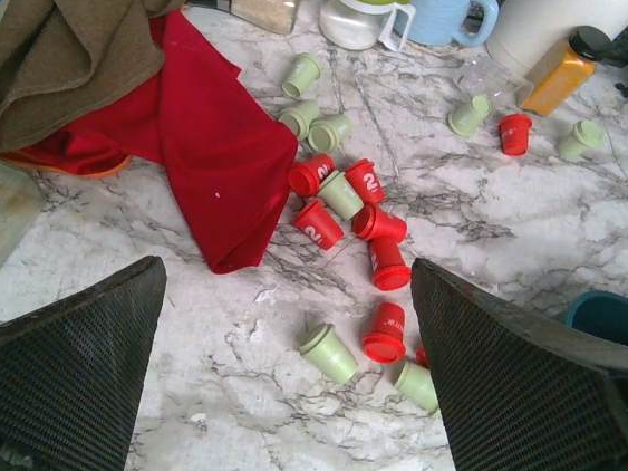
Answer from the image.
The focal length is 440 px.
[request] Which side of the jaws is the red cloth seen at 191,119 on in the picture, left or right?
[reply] Left
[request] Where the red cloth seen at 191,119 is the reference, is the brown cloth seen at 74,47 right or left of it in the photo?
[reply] Left
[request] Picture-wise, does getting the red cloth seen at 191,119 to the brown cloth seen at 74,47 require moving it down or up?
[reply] Up
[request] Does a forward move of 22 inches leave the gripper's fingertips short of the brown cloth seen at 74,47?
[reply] No
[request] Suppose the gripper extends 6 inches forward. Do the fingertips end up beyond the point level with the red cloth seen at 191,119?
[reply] No
